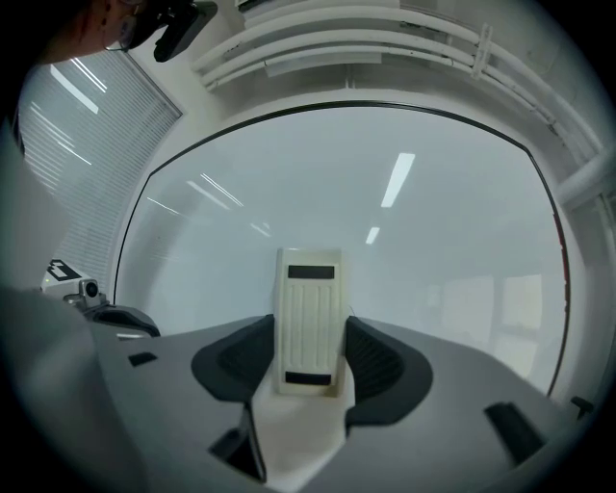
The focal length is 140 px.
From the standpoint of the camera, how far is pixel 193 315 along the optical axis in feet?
0.499

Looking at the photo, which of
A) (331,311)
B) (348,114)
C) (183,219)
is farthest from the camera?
(183,219)

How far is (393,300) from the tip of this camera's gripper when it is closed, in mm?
79

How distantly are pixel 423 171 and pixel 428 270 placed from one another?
111 mm

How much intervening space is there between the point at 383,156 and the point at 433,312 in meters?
0.173

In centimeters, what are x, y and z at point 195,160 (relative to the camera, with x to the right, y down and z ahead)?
(-26.6, -19.9, 26.4)

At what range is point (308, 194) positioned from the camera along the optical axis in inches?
6.13

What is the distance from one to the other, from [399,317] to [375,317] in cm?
2.2

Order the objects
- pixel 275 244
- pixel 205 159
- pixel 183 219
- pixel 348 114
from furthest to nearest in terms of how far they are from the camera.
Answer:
pixel 205 159 → pixel 183 219 → pixel 348 114 → pixel 275 244

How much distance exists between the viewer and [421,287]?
0.105 metres

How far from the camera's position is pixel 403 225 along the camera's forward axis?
12.3cm

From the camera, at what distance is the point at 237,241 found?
163 mm

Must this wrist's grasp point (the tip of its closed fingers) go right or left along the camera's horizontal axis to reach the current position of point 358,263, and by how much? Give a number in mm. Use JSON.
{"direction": "right", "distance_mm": 51}

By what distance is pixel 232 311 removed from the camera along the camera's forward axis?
0.461 feet

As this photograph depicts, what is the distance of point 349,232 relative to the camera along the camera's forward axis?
13.4 centimetres

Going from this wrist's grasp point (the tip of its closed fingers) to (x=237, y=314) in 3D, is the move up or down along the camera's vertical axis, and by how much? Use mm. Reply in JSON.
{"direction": "down", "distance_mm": 22}

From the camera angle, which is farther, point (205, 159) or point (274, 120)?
point (205, 159)

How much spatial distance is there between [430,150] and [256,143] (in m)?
0.261

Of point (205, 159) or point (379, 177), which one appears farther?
point (205, 159)

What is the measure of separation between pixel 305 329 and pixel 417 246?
0.119 metres

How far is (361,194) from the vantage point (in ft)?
0.462

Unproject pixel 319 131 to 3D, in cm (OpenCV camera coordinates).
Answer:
(1.6, -16.7, 18.2)

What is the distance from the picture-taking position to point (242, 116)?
35.33 inches

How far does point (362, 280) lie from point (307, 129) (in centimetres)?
22.5

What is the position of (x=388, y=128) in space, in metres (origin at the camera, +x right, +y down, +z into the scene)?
(0.112, -0.163, 0.157)

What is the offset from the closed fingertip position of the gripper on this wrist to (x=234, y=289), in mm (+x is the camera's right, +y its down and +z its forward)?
(-75, -3, 41)

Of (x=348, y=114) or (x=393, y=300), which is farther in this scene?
(x=348, y=114)
